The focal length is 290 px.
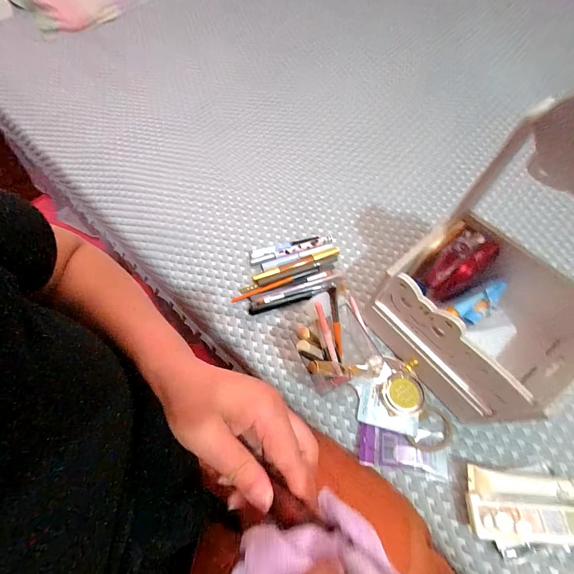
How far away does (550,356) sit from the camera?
0.321m

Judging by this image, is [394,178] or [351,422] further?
[394,178]

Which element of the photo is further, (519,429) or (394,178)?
(394,178)

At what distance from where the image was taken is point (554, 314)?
12.53 inches

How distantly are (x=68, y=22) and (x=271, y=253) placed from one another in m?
1.104

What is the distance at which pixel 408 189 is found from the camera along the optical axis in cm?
51.7

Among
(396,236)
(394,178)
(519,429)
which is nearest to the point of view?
(519,429)

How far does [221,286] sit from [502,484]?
416 millimetres

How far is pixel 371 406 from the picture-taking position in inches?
14.18

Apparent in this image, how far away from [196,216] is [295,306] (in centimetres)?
24.2

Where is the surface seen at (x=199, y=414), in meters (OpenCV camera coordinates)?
(-0.061, 0.089, 0.202)

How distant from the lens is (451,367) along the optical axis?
0.316 m

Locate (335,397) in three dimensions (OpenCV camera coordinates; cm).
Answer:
(6.3, 14.3, 37.5)

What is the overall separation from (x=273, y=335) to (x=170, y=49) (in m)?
0.963

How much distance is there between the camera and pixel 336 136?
58.1 cm

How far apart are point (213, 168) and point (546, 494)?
26.39 inches

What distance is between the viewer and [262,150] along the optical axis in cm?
58.8

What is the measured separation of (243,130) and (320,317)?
0.524 meters

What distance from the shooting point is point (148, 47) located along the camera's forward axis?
2.942ft

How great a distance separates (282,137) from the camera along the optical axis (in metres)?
0.603

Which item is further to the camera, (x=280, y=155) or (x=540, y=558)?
(x=280, y=155)

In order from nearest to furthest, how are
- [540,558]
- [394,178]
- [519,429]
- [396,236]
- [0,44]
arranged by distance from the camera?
1. [540,558]
2. [519,429]
3. [396,236]
4. [394,178]
5. [0,44]

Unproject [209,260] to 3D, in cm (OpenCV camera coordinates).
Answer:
(-12.6, -4.4, 47.4)
